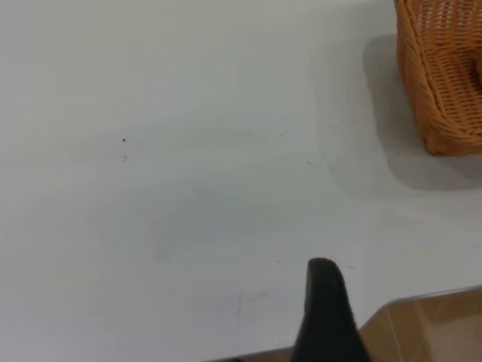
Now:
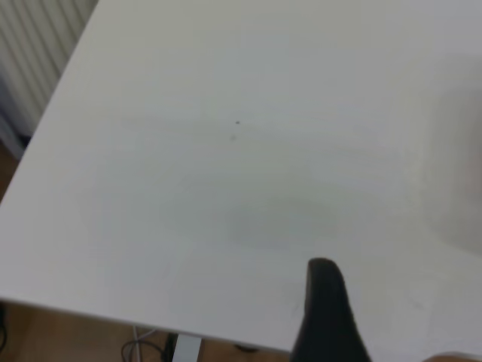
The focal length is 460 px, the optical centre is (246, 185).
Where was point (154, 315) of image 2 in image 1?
out of view
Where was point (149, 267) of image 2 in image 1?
[66, 319]
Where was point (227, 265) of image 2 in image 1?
[150, 290]
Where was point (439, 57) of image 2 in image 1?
[298, 20]
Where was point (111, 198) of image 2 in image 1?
[1, 259]
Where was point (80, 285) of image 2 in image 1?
out of view
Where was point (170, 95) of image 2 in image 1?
[35, 126]
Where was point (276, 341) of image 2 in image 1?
[220, 349]
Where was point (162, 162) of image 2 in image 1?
[47, 202]
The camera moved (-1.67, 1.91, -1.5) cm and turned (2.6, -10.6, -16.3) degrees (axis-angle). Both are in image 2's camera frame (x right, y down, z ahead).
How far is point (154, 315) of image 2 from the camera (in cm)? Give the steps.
Match in image 1: out of view, so can't triangulate
Depth ≈ 40.1 cm
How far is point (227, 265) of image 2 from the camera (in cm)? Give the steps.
Match in image 1: (150, 290)
Lens distortion: small
Without the rotation = (150, 290) rotated by (-2.6, 10.6, 16.3) degrees = (207, 290)
Parallax in y = 290 - 265 = 25 px
Pixels from centre = 290 - 185 = 105 px
Depth = (focal length * move down - pixels from centre * move ahead) / parallax = (460 * 1.91 - 105 * (-1.5)) / 25 = (878.6 - (-157.5)) / 25 = 1036.1 / 25 = 41.4 cm
